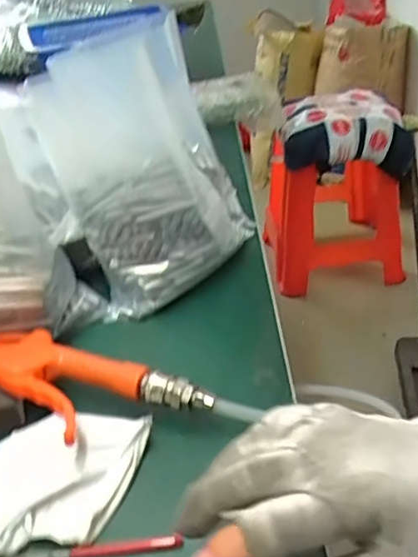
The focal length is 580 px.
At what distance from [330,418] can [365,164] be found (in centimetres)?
148.0

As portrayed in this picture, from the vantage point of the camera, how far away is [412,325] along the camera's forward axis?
5.715ft

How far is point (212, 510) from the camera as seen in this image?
10.29 inches

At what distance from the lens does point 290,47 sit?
2283 millimetres

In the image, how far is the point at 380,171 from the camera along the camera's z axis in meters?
1.655

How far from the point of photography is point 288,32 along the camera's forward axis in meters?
2.219

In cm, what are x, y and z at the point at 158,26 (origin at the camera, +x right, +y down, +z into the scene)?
(-4.9, -24.3, 55.4)

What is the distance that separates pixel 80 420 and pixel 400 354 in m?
1.184

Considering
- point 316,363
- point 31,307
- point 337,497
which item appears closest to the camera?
point 337,497

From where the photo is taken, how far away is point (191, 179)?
0.529 meters

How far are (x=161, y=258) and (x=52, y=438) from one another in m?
0.184

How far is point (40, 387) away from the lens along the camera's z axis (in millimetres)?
409

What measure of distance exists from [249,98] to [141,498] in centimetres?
67.2

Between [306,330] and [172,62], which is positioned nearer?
[172,62]

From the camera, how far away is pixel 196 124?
2.032ft

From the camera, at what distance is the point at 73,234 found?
0.530 meters

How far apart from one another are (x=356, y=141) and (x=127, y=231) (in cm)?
112.2

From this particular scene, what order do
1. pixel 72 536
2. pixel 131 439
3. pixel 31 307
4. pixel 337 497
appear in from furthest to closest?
1. pixel 31 307
2. pixel 131 439
3. pixel 72 536
4. pixel 337 497

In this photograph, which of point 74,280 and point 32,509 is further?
point 74,280

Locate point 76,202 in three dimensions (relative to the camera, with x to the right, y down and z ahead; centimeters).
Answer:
(-11.9, -6.8, 52.3)

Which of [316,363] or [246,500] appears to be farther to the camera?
[316,363]

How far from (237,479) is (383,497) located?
63 mm

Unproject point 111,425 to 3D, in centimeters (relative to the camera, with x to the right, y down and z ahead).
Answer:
(-6.6, 10.0, 40.3)
